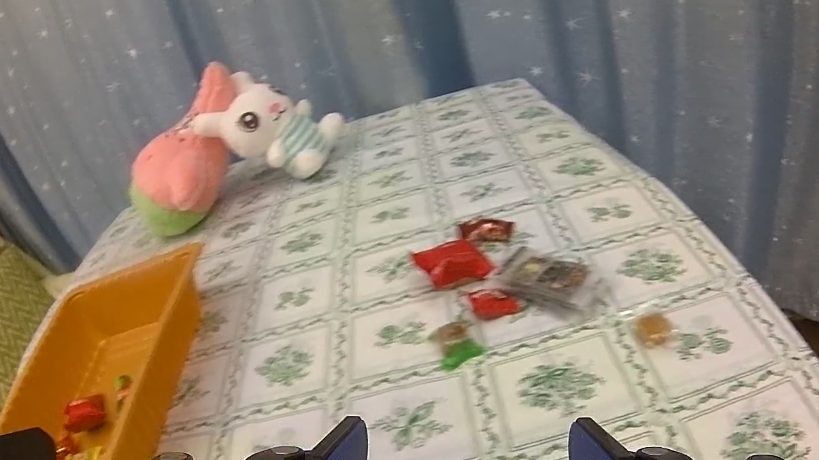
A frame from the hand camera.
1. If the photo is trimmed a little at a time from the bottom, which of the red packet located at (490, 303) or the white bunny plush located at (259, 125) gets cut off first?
the red packet
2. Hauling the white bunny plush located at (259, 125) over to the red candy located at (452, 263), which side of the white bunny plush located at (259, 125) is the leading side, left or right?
right
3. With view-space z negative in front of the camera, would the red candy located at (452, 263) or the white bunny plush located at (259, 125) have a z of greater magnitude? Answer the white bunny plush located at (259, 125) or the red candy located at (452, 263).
the white bunny plush
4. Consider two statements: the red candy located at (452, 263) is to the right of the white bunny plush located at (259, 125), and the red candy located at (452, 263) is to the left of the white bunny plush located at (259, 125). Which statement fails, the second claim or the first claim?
the second claim
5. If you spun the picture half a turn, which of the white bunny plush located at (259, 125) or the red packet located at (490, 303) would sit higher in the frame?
the red packet
